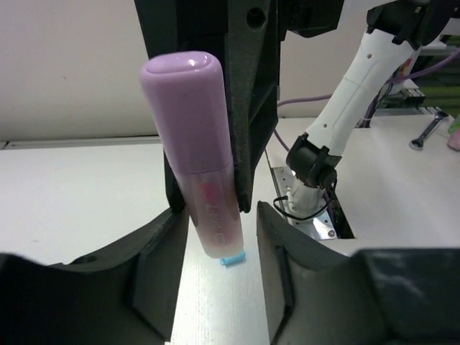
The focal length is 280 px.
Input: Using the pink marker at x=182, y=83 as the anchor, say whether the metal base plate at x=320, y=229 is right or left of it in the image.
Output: right
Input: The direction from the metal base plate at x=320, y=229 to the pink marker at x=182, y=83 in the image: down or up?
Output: up
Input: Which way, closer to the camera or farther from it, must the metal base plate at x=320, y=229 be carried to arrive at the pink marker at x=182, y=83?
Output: closer
